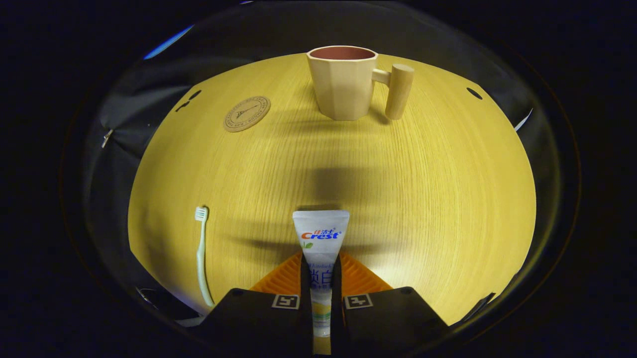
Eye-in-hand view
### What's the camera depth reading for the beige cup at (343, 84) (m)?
Estimated at 0.136 m.

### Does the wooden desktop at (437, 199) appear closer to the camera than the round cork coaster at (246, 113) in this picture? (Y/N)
Y

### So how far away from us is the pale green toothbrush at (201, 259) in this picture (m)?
About 0.155 m.

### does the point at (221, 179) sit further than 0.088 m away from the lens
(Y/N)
Y

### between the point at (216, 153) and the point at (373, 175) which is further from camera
That would be the point at (216, 153).

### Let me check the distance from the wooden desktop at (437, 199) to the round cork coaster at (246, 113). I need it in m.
Straight line: 0.326 m.

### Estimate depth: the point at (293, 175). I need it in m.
It's about 0.186 m away.

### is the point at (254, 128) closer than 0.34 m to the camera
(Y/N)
Y

